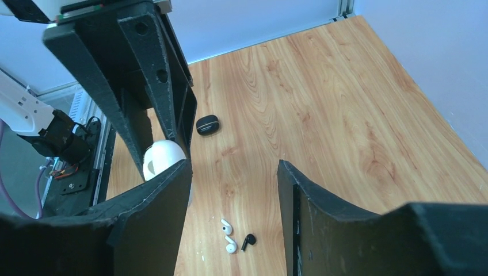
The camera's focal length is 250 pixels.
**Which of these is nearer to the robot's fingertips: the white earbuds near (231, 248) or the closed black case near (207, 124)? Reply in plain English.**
Pretty sure it's the white earbuds.

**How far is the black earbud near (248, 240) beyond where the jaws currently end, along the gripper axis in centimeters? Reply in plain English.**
Roughly 5.0 cm.

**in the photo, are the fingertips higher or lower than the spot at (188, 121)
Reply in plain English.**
The fingertips are lower in the photo.

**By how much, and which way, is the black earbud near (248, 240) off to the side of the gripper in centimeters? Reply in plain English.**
Estimate: 1.8 cm to the right.

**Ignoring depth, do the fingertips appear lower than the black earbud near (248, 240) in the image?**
No.

